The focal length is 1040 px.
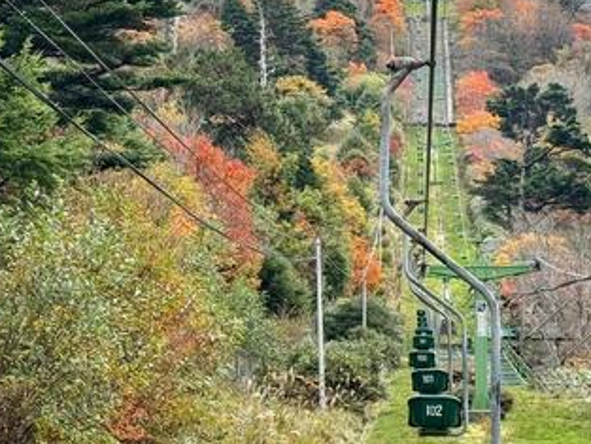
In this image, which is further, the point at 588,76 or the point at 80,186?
the point at 588,76

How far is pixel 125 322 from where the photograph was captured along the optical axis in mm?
11339

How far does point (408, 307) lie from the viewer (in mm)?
52561

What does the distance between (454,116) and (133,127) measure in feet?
191

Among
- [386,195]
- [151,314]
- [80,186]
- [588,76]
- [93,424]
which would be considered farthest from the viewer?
[588,76]

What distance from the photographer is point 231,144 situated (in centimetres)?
4076

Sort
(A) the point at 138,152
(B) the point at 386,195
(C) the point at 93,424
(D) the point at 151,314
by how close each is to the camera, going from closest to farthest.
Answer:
1. (B) the point at 386,195
2. (C) the point at 93,424
3. (D) the point at 151,314
4. (A) the point at 138,152

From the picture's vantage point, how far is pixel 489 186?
48.7 meters

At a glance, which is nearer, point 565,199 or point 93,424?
point 93,424

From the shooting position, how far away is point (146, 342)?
37.9 feet

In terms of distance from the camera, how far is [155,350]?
11.6 meters

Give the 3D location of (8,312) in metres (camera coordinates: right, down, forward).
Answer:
(-2.75, 0.87, 10.18)

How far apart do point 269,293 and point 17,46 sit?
1587cm

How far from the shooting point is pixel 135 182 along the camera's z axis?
82.0 feet

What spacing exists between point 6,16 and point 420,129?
5823cm

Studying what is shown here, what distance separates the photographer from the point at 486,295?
26.2 ft

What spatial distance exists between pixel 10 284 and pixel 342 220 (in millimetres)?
32087

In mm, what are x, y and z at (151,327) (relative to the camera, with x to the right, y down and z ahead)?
(-1620, 1192, 11930)

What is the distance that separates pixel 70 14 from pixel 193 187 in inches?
295

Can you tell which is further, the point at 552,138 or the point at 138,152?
the point at 552,138

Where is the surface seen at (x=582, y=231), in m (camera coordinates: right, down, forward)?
(12.54, 0.41, 45.28)

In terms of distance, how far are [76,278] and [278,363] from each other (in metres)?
17.4

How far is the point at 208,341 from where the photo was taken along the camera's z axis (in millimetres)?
14062
